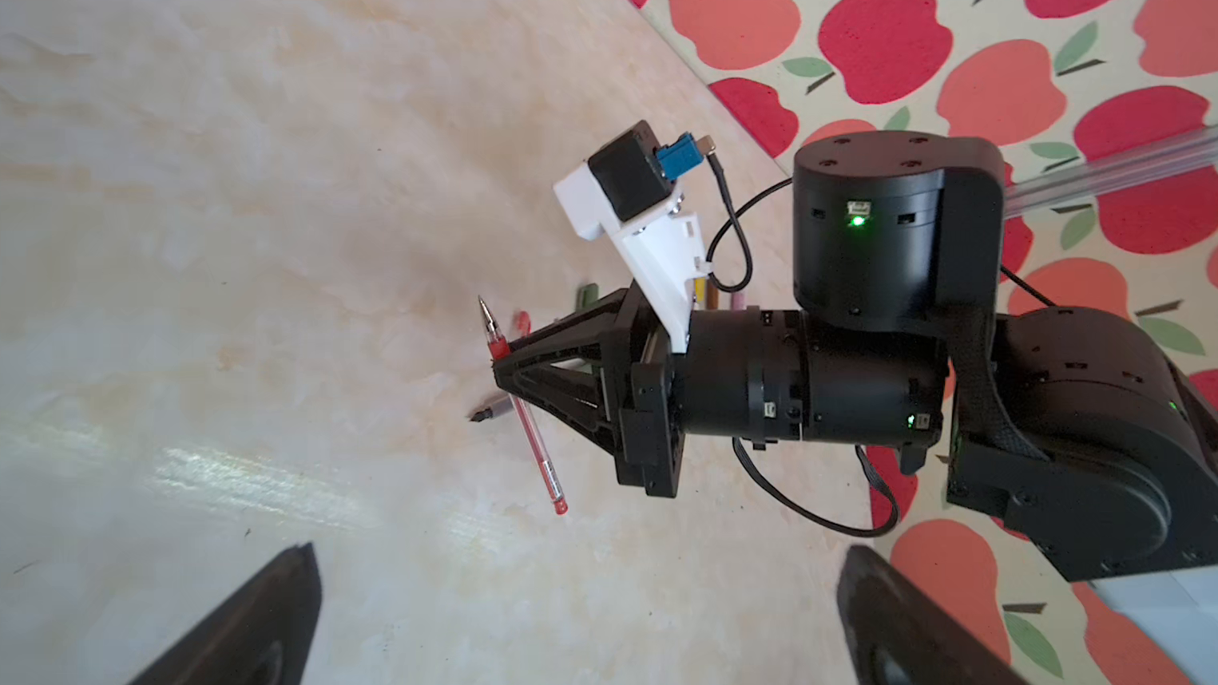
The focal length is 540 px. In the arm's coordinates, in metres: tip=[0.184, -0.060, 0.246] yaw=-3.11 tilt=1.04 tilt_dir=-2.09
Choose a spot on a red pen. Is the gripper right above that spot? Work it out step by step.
Red pen: at (543, 463)
Where the gripper would land: (241, 515)
Gap right in the image ≈ 0.165 m
Gap up in the image ≈ 0.024 m
Image right, in the arm's axes = (cos(yaw), sin(yaw)) = (cos(-3.11), sin(-3.11)) = (-1.000, -0.032)
Image up, in the arm's axes = (-sin(yaw), cos(yaw)) = (0.032, -1.000)
Move = gap right × image right + gap up × image up = 0.165 × (-1.000, -0.032) + 0.024 × (0.032, -1.000) = (-0.164, -0.029) m
Target = tip + move = (0.184, -0.060) + (-0.164, -0.029) = (0.020, -0.089) m
Distance to move = √((-0.164)² + (-0.029)²) = 0.167 m
Lined up (within 0.02 m)? 0.167 ≥ 0.02, so no
